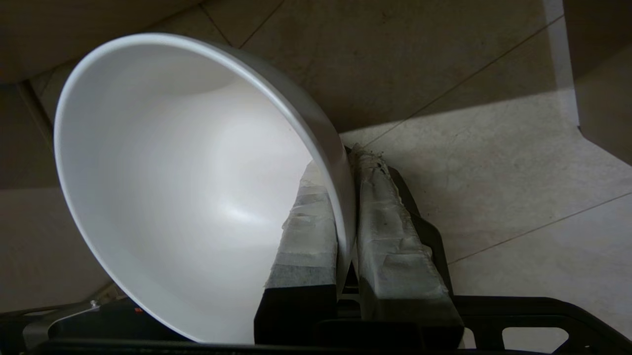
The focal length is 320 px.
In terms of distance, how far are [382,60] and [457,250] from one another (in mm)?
447

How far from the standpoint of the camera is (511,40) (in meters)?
0.54

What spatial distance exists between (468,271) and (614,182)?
325 mm

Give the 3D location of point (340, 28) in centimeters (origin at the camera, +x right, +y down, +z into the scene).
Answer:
(4.2, -29.2, 61.2)

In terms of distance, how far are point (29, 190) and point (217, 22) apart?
757 mm

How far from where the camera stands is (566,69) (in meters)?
0.52

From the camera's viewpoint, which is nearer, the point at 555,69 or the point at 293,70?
the point at 555,69

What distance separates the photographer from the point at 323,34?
0.63 m

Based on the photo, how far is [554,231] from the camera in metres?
0.64

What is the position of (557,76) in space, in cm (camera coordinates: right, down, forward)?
(40.2, -17.5, 53.3)

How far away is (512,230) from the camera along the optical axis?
0.66 m

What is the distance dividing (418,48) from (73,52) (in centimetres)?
72.1

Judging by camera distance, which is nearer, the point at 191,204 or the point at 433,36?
the point at 191,204

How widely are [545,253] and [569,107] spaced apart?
1.004 feet

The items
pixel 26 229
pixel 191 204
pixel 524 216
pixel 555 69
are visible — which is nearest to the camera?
pixel 191 204

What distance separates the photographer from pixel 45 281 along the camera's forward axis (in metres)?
0.93

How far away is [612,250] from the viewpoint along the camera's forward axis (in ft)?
2.03

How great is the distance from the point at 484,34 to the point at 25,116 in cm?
120.4

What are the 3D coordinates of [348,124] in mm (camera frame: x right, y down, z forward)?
(64, -118, 682)

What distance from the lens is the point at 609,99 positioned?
40.4 centimetres

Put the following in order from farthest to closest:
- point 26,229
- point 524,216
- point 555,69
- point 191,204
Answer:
point 26,229 → point 524,216 → point 555,69 → point 191,204

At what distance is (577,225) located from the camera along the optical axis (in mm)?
620
